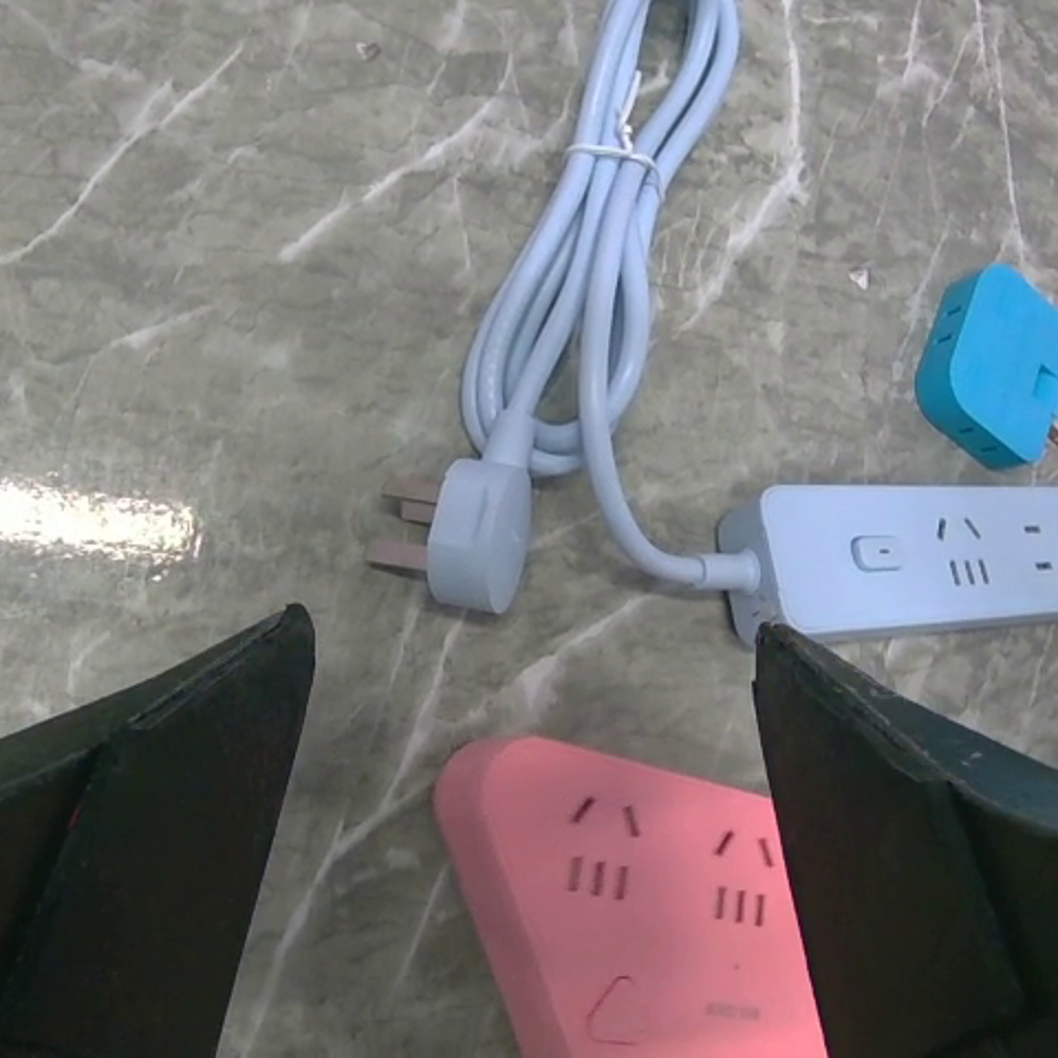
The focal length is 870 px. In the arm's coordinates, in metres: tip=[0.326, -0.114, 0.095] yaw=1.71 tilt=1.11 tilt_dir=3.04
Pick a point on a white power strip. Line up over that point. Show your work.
White power strip: at (860, 560)
Going straight down, the gripper lands at: (404, 651)
Error right in the image ≈ 0.123 m
Error up in the image ≈ 0.028 m
Image right, in the arm's axes = (cos(yaw), sin(yaw)) = (cos(1.71), sin(1.71)) = (-0.139, 0.990)
Image up, in the arm's axes = (-sin(yaw), cos(yaw)) = (-0.990, -0.139)
Move = error right · image right + error up · image up = 0.123 · (-0.139, 0.990) + 0.028 · (-0.990, -0.139) = (-0.045, 0.118) m
New position = tip + move = (0.326, -0.114) + (-0.045, 0.118) = (0.281, 0.004) m
Length of the move = √((-0.045)² + 0.118²) = 0.126 m
Lined up before the move (within 0.02 m)? 0.126 ≥ 0.02, so no
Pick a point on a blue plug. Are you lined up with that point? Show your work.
Blue plug: at (992, 369)
Going straight down, the gripper lands at: (404, 651)
Error right in the image ≈ 0.202 m
Error up in the image ≈ 0.105 m
Image right, in the arm's axes = (cos(yaw), sin(yaw)) = (cos(1.71), sin(1.71)) = (-0.139, 0.990)
Image up, in the arm's axes = (-sin(yaw), cos(yaw)) = (-0.990, -0.139)
Move = error right · image right + error up · image up = 0.202 · (-0.139, 0.990) + 0.105 · (-0.990, -0.139) = (-0.132, 0.185) m
New position = tip + move = (0.326, -0.114) + (-0.132, 0.185) = (0.194, 0.071) m
Length of the move = √((-0.132)² + 0.185²) = 0.227 m
Lined up (within 0.02 m)? 0.227 ≥ 0.02, so no
